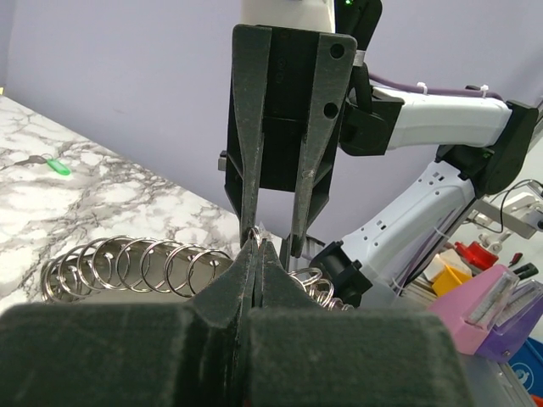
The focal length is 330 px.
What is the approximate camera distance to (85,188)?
577mm

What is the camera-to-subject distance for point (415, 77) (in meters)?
0.66

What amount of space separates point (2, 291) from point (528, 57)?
0.90m

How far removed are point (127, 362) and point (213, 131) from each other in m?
0.74

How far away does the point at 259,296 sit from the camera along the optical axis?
0.283ft

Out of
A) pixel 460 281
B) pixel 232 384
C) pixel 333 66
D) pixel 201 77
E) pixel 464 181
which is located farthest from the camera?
pixel 460 281

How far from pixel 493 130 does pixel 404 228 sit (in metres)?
0.17

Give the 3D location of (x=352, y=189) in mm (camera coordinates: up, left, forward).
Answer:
(42, -184, 776)

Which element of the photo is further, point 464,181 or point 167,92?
point 167,92

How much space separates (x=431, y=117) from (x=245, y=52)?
252 millimetres

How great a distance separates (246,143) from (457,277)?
918 mm

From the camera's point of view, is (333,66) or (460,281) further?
(460,281)

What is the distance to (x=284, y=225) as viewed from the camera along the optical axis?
0.83 m

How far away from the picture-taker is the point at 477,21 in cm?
60.8

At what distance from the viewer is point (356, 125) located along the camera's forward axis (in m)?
0.30

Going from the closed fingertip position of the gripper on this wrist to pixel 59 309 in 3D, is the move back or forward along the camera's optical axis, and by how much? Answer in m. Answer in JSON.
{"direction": "back", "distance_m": 0.115}

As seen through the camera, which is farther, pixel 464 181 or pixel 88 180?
pixel 88 180

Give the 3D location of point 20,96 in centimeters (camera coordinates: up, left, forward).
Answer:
(25.4, 57.9, 75.1)

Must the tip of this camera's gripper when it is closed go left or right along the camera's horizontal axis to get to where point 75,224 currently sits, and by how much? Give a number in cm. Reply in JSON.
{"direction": "left", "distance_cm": 29.0}

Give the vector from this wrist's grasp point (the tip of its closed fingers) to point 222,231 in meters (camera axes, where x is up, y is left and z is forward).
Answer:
(-0.031, 0.098, 0.528)

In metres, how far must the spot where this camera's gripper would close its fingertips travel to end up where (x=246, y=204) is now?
0.03

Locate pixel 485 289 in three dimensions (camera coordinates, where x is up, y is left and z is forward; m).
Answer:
(-0.170, -0.439, 0.681)

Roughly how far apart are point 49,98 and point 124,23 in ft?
0.83

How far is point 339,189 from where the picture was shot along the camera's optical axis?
30.70 inches

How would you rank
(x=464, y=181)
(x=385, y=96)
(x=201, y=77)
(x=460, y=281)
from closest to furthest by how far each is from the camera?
1. (x=385, y=96)
2. (x=464, y=181)
3. (x=201, y=77)
4. (x=460, y=281)

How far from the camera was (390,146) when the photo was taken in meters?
0.35

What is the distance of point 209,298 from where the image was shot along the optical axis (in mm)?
83
